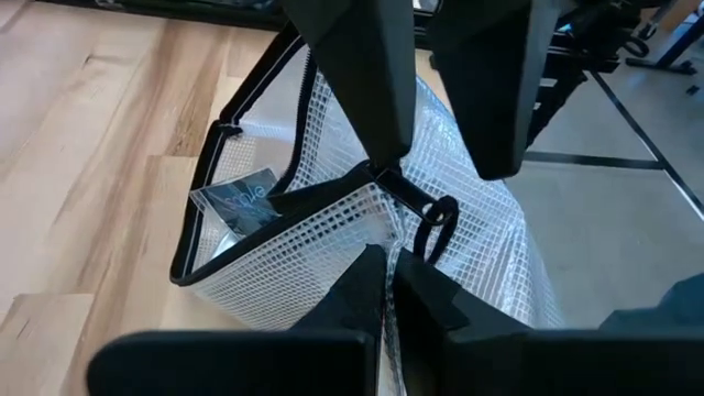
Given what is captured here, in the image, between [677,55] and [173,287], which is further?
[677,55]

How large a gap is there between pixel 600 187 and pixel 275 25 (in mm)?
1897

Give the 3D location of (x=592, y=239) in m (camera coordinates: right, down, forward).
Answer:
(1.053, 0.168, 1.563)

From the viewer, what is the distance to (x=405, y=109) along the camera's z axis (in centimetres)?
7.8

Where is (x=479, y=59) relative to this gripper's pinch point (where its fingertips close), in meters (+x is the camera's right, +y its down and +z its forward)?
(0.029, -0.063, 0.001)

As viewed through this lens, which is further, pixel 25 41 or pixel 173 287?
pixel 25 41

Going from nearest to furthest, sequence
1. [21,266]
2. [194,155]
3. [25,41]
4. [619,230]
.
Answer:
[21,266] → [194,155] → [25,41] → [619,230]

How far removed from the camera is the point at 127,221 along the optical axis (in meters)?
0.265

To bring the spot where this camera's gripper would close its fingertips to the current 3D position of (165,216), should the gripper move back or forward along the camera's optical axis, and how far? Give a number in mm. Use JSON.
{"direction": "forward", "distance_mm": 164}

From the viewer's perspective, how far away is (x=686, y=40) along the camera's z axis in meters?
2.639

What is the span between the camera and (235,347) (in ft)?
0.110

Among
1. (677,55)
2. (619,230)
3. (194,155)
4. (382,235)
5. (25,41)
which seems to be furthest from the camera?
(677,55)

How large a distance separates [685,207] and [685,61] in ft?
5.397

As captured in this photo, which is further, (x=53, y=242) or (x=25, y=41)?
(x=25, y=41)

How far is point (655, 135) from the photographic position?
215.8 cm

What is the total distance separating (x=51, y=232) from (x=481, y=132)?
0.294 meters

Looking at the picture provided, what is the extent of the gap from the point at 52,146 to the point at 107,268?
13.2 centimetres

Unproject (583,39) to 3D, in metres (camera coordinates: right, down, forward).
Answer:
(0.331, -0.235, 0.510)

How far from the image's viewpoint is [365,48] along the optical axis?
0.258 feet

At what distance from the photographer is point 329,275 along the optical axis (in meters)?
0.133

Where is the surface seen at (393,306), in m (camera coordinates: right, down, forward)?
(0.010, 0.027, 0.090)

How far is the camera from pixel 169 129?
0.326 m

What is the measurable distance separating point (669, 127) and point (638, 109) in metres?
0.204

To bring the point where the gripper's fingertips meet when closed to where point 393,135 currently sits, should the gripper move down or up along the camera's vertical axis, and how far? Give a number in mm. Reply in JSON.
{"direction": "up", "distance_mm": 34}

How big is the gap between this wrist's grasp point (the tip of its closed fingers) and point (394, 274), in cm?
2.3

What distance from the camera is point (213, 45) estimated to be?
41.2 cm

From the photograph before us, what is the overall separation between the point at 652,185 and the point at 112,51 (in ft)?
7.775
